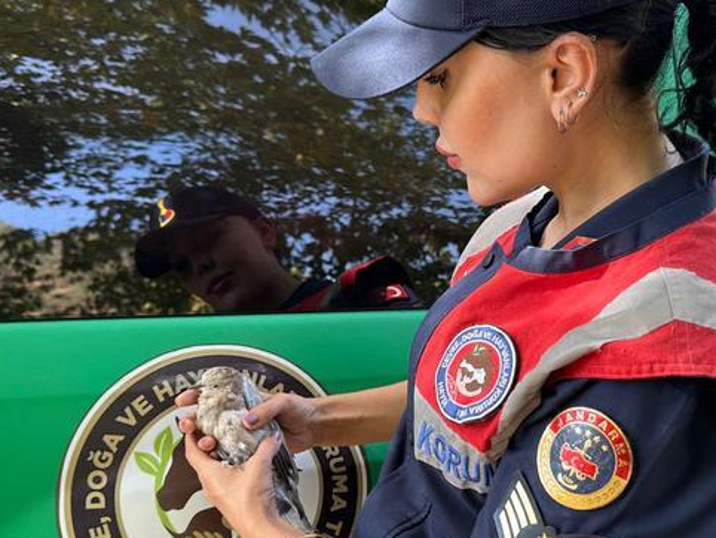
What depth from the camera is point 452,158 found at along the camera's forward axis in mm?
1046

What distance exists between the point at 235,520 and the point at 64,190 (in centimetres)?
52

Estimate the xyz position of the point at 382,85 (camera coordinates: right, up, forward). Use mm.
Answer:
(25, 181, 984)

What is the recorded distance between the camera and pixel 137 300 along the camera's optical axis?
133 cm

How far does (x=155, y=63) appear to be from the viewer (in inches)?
55.6

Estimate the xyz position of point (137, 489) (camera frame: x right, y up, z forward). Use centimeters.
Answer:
(-28, -28, 124)

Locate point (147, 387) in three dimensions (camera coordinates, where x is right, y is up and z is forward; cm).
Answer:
(-27, -15, 127)

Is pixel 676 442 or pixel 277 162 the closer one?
pixel 676 442

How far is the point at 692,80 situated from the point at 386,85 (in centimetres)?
36

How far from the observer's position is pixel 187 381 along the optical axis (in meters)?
1.29

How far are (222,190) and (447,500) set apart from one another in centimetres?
60

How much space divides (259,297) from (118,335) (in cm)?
21

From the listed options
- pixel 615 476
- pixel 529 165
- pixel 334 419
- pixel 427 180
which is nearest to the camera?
pixel 615 476

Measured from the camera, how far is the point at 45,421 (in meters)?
1.22

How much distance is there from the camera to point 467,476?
992 mm

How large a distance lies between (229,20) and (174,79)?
0.13 meters

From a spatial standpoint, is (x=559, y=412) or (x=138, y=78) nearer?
(x=559, y=412)

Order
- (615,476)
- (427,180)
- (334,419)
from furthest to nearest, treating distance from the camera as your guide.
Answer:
(427,180), (334,419), (615,476)

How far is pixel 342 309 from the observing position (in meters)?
1.44

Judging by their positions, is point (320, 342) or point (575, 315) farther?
point (320, 342)

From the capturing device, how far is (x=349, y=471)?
138 cm

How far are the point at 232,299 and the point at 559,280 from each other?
0.56m

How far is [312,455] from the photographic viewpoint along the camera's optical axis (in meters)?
1.36
